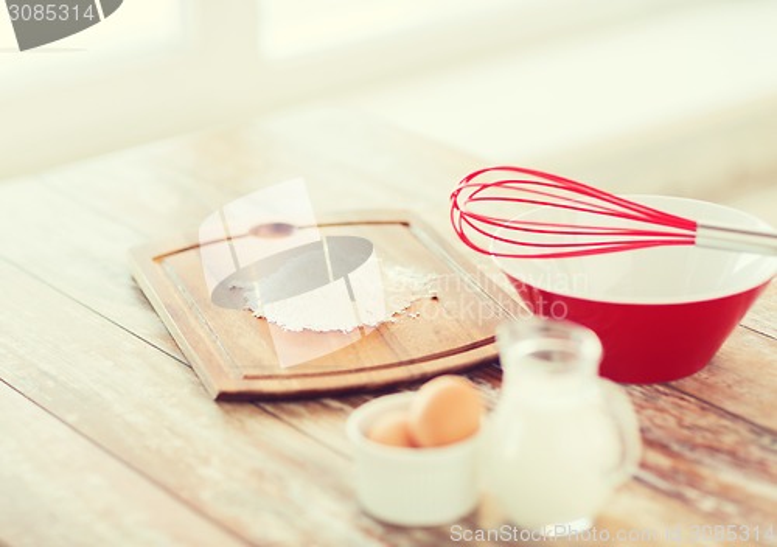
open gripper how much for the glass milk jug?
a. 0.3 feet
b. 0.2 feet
a

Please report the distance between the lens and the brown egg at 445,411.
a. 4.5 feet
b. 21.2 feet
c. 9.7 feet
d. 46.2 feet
a

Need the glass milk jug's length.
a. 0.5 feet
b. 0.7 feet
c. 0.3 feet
a

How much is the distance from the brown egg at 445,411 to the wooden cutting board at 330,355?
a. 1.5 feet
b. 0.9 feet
b

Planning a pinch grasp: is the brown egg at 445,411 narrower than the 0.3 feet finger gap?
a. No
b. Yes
b

